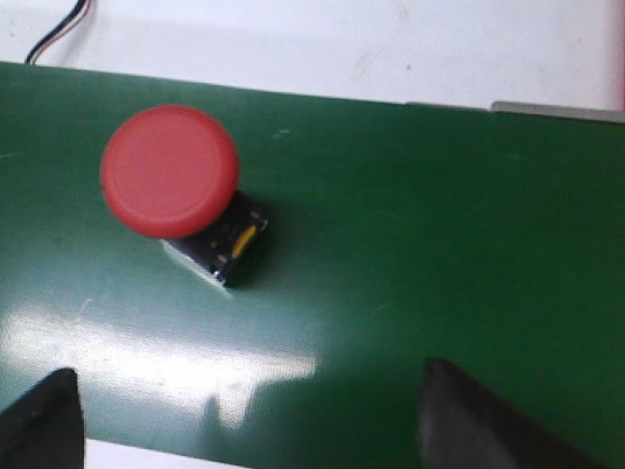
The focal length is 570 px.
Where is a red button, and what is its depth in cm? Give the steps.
Pixel: (170, 162)
Edges: (102, 171), (237, 171)
Size in pixels = 237 - 102 = 135 px
Actual size ≈ 3.6 cm
Distance from the camera = focal length · actual size / size in pixels = 570 · 3.6 / 135 = 15.2 cm
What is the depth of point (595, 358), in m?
0.201
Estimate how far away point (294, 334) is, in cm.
21.3
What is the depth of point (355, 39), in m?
0.314
